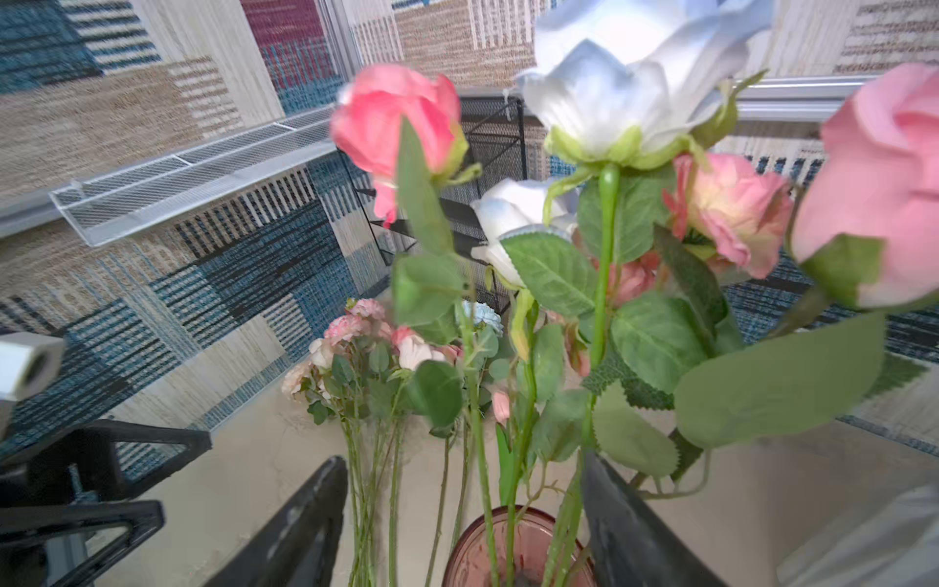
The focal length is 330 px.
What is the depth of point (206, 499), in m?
0.508
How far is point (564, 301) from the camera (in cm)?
16.2
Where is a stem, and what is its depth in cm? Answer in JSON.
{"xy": [435, 545], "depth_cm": 41.1}
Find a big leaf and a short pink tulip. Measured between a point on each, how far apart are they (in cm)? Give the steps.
Big leaf: at (559, 274), depth ≈ 16.0 cm
Short pink tulip: at (849, 194), depth ≈ 9.1 cm
Difference across the image ≈ 6.4 cm
Depth difference = 16.0 - 9.1 = 6.9 cm
Distance = √(difference across the image² + depth difference²) = √(6.4² + 6.9²) = 9.4 cm
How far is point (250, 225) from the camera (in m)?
0.623
